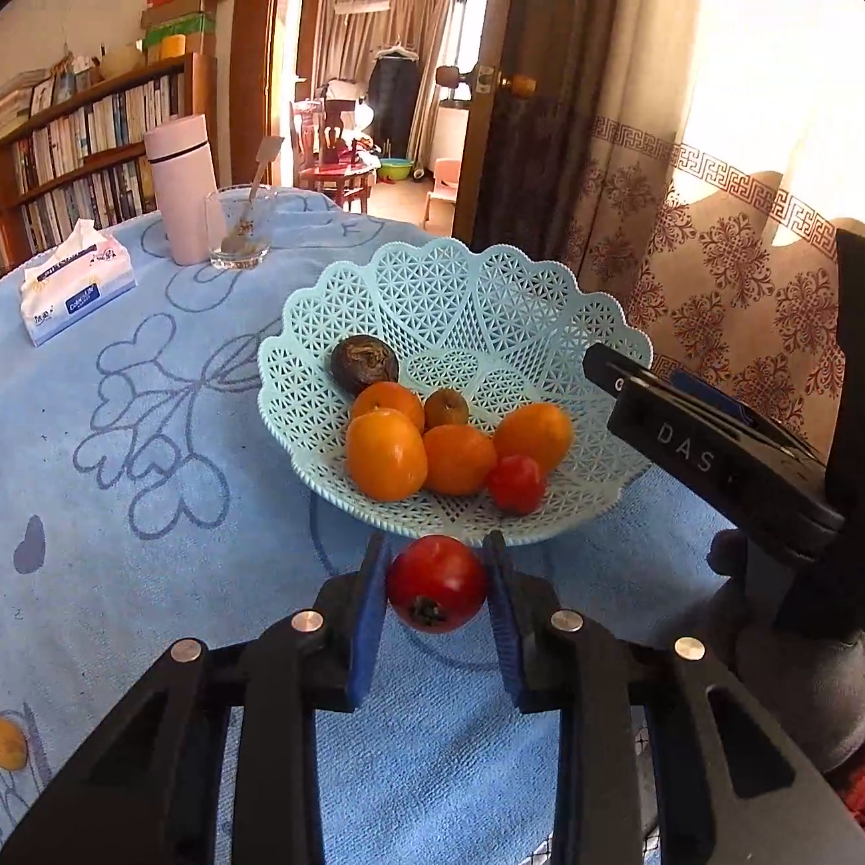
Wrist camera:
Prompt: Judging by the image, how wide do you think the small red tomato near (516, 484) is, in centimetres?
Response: Just about 2.7 centimetres.

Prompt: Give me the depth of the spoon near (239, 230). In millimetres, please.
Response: Around 316 millimetres.

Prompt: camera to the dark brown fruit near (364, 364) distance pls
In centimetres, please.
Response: It's roughly 22.1 centimetres from the lens.

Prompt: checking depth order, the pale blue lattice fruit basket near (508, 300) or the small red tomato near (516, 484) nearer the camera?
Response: The closer one is the small red tomato.

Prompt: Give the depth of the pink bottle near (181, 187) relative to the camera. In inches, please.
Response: About 10.9 inches.

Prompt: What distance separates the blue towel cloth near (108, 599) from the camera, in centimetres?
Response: 13.8 centimetres or so.

